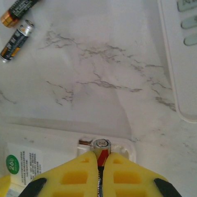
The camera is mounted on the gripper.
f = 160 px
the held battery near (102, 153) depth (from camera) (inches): 3
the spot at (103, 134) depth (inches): 4
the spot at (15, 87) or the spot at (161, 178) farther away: spot at (15, 87)
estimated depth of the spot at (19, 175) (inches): 5
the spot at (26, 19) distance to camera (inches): 5
